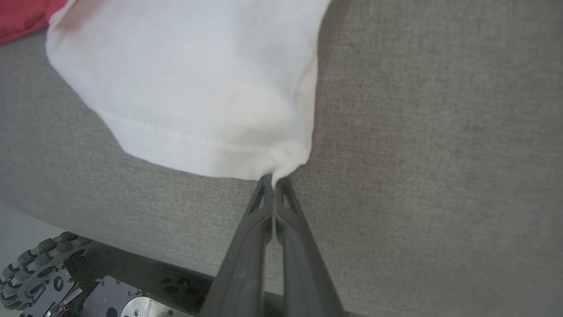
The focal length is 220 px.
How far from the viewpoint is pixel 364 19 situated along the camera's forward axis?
0.090 metres

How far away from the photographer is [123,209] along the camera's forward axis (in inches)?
5.00

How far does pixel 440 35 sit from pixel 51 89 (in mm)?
217

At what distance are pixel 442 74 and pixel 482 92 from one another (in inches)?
0.69

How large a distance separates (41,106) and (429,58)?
0.731ft

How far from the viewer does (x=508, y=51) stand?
8.1 centimetres

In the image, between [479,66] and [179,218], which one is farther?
[179,218]

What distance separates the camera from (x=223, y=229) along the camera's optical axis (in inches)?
4.55

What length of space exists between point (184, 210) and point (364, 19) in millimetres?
128

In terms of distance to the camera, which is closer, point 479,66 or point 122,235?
point 479,66

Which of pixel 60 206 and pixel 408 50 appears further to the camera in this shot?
pixel 60 206

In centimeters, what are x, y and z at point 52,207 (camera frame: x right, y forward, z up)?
(-15.3, 13.8, -3.4)

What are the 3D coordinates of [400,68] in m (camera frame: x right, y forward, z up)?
(0.050, 0.088, 0.037)

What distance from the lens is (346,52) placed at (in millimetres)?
92

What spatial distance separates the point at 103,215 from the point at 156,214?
36mm

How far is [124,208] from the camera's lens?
0.127 metres

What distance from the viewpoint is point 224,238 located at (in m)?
0.116

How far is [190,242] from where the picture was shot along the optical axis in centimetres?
12.0

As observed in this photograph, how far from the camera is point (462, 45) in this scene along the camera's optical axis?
0.275 feet

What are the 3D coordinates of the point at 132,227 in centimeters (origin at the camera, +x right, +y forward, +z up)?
(-8.9, 12.8, -4.2)
